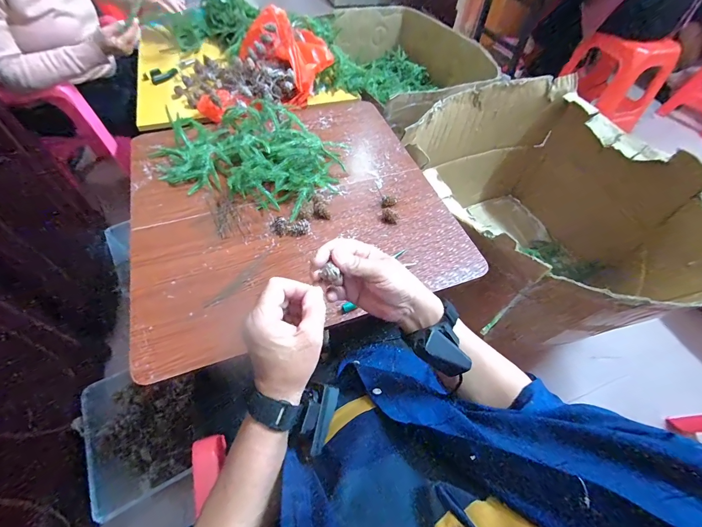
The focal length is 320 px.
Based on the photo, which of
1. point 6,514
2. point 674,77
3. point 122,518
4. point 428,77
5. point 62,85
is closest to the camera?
point 6,514

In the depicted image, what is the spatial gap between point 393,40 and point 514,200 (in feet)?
2.894

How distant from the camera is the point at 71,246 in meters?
0.782

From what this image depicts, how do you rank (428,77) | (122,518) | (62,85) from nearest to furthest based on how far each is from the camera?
1. (122,518)
2. (62,85)
3. (428,77)

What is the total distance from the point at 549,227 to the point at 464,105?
813mm

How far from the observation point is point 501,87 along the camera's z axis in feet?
3.199

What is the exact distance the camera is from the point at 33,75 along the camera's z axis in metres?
0.786

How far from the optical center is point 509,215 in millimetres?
1301

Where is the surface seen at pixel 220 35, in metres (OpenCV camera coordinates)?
(-0.418, -0.729, 1.011)

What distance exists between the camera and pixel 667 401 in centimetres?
107.3

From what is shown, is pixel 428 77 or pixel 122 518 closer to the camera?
pixel 122 518

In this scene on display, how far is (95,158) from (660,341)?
1.947 m

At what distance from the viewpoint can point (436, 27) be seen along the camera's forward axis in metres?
1.205

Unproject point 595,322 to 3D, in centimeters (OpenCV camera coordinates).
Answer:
(51.7, 12.4, 66.7)

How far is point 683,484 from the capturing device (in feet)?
0.696

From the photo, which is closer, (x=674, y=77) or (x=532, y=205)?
(x=532, y=205)

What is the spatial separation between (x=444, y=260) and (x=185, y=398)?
0.702 meters

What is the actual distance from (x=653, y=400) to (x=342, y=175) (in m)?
1.328

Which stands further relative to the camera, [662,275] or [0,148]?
[662,275]

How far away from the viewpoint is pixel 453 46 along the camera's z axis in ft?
3.879

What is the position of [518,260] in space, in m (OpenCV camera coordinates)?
(0.324, -0.006, 0.611)

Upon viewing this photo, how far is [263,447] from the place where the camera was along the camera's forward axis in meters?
0.295

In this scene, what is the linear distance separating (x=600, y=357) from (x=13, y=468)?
1.645 metres
